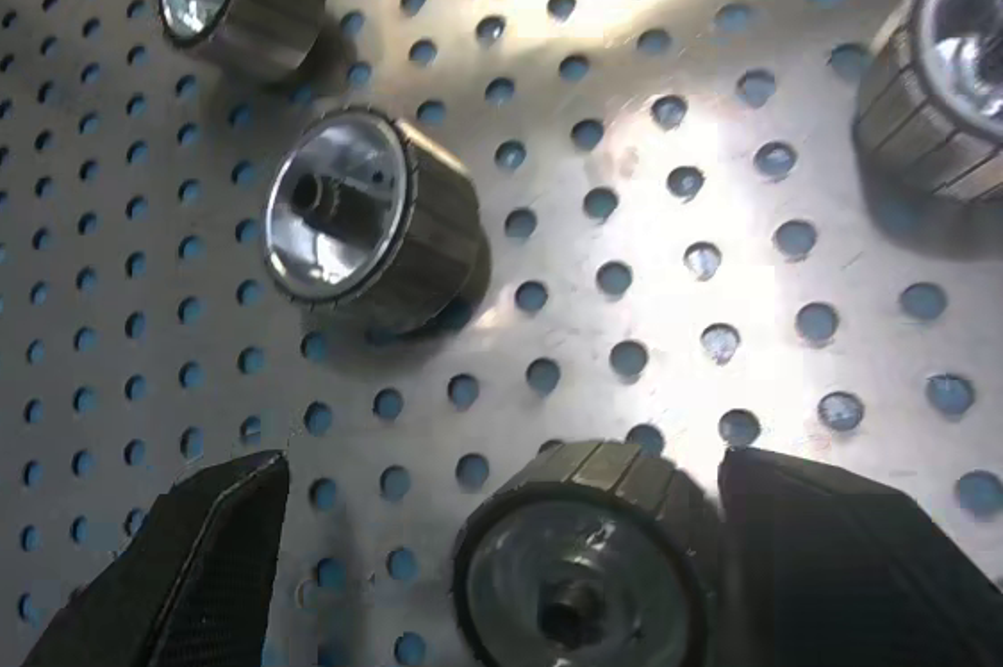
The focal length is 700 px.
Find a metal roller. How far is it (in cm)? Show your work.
Location: (370, 207)
Edge pixels: (272, 186), (476, 254)
Span in the image = sqrt((476 - 272)^2 + (254 - 186)^2) = 215 px
Real span ≈ 4.1 cm
Depth = focal length * real span / span in the image = 700 * 4.1 / 215 = 13.3 cm
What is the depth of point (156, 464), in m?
0.158
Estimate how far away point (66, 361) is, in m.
0.174
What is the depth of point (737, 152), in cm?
12.3
